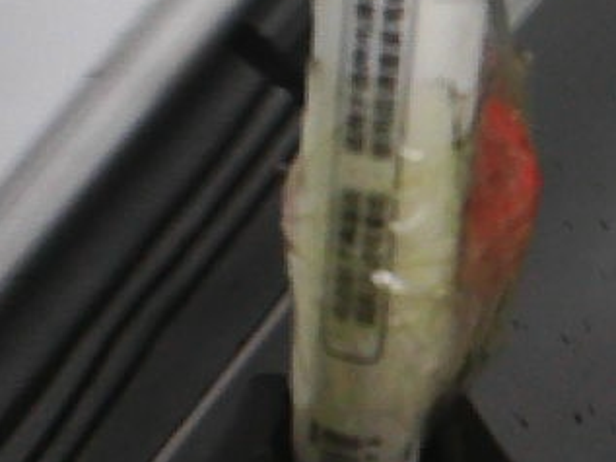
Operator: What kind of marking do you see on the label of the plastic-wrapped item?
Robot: Rows of blurry dark print
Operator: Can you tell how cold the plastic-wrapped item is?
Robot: No, I can't tell its temperature.
Operator: Quick sanity check: the point near 387,140 more than 1 inch out from the camera? Answer yes or no.
Robot: yes
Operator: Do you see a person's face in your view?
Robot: No, there is no face in view.
